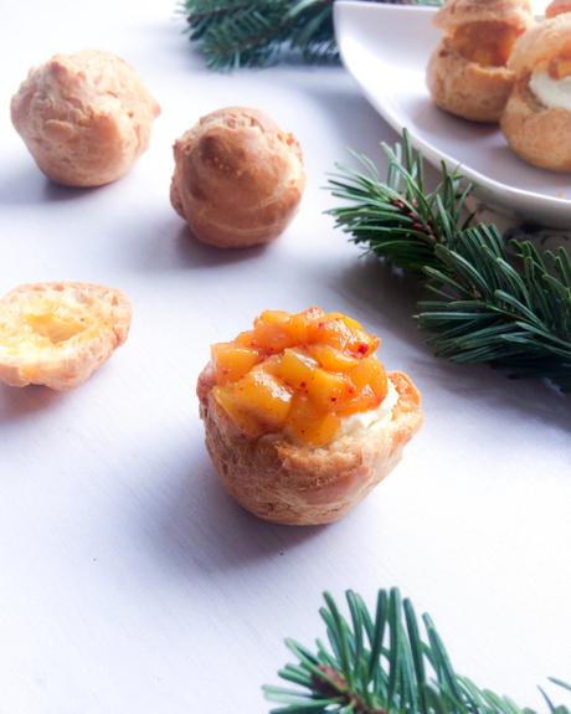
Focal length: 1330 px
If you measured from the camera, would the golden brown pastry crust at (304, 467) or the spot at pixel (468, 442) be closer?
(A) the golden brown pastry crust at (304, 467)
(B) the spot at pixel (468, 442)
(A)
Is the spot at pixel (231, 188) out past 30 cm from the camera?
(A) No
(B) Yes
(B)
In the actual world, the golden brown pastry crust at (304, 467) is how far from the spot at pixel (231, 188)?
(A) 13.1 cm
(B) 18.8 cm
(A)
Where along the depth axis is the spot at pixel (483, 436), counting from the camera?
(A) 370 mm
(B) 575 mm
(A)
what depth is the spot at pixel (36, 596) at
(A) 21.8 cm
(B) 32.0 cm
(B)
